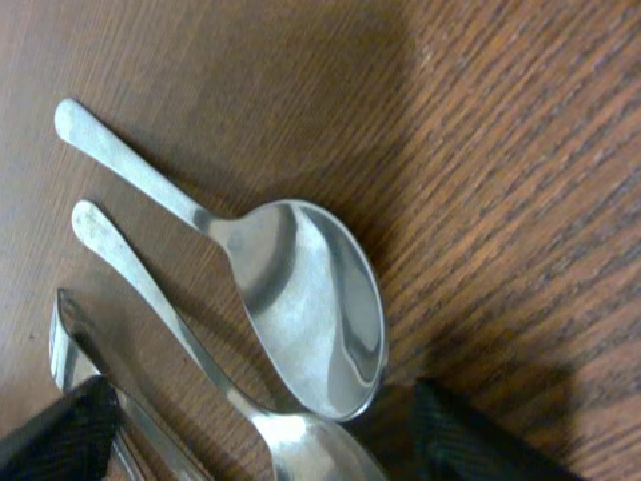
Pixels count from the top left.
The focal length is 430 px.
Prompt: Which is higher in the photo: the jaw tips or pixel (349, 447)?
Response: the jaw tips

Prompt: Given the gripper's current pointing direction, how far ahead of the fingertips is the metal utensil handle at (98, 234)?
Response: 9.7 centimetres

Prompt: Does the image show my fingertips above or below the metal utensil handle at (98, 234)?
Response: below

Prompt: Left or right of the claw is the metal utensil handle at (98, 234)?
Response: left

